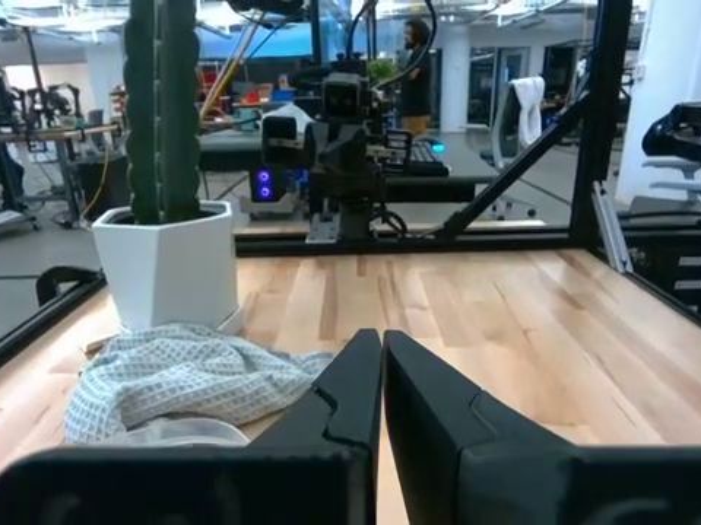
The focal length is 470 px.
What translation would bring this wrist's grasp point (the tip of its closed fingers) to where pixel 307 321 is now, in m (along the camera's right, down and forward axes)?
(-0.057, 0.048, 0.432)

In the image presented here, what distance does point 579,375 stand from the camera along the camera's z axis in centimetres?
42.9

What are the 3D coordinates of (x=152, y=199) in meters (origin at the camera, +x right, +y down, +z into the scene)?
(-0.186, -0.060, 0.438)

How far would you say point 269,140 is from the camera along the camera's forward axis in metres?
0.60

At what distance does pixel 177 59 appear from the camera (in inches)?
15.83

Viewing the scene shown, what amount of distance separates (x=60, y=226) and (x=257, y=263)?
3.43 m

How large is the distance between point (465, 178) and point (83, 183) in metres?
3.19

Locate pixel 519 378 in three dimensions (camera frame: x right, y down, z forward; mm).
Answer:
(151, 104, 426)

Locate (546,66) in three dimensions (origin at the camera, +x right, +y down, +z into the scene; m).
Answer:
(1.695, -1.698, 4.127)

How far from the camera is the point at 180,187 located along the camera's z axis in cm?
44.1

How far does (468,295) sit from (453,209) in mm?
461

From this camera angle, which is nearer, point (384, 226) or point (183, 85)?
point (183, 85)

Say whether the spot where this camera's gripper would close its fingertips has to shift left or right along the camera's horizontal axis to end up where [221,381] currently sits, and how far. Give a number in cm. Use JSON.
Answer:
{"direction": "left", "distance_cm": 10.8}

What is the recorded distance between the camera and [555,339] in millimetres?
495

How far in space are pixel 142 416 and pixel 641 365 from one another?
43.3 centimetres

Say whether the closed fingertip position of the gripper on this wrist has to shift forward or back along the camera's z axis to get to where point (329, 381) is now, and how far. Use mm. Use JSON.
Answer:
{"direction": "back", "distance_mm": 32}

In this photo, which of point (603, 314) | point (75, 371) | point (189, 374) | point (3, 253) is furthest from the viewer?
point (3, 253)

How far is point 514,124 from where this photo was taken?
337.1 cm

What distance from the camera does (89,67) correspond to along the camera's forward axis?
4.15 metres

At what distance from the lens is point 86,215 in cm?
337.0

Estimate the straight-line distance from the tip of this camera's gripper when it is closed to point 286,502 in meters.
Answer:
0.07

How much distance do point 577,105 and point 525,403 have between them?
53.1 centimetres

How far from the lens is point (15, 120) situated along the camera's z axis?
10.511ft

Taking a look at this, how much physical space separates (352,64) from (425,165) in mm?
474

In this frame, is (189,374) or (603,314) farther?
(603,314)

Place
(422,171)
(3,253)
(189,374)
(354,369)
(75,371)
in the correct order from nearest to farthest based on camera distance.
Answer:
(354,369) → (189,374) → (75,371) → (422,171) → (3,253)

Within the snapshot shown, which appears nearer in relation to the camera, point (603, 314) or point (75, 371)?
point (75, 371)
